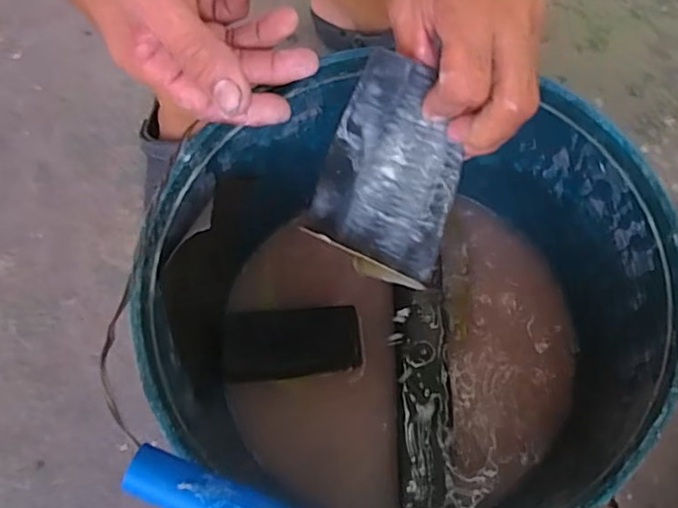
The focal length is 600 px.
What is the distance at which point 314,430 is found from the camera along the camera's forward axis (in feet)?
1.462

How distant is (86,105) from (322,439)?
566 mm

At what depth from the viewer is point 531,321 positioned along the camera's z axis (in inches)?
18.26

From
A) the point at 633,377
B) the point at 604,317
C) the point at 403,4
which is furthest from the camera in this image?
the point at 604,317

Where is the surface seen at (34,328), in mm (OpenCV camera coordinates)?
(-327, 81, 667)

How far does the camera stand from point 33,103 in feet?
2.632

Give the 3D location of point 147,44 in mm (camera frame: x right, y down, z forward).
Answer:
(-101, -111, 325)

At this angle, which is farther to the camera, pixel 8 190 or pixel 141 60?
pixel 8 190

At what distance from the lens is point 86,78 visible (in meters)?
0.801

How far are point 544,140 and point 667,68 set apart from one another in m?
0.510

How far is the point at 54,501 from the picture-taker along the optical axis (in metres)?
0.596

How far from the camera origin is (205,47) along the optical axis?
0.292 meters

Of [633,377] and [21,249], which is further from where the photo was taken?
[21,249]

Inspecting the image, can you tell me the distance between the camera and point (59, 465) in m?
0.609

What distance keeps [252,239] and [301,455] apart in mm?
168

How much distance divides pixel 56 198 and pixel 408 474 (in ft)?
1.786

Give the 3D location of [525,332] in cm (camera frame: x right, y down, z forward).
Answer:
(14.6, 6.1, 46.0)

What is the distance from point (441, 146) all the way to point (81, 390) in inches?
19.30

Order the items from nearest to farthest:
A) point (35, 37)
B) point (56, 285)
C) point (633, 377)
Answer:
1. point (633, 377)
2. point (56, 285)
3. point (35, 37)

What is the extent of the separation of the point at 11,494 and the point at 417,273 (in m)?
0.509

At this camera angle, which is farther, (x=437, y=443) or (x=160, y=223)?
(x=437, y=443)

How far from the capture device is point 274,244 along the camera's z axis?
0.474 meters

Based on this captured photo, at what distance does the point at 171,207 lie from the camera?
0.360m
